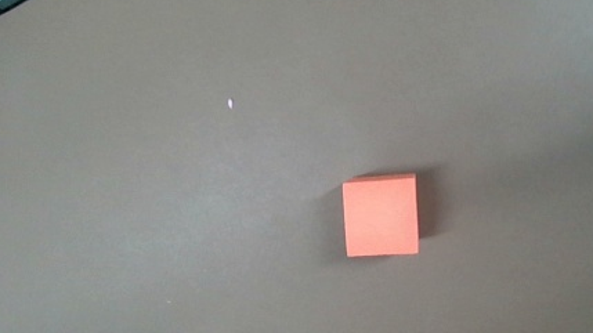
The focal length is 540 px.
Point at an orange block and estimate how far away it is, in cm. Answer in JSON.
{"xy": [380, 216], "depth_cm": 44.2}
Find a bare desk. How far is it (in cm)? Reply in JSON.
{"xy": [579, 13], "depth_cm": 46.4}
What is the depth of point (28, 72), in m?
0.538
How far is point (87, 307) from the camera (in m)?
0.549
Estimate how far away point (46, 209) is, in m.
0.547
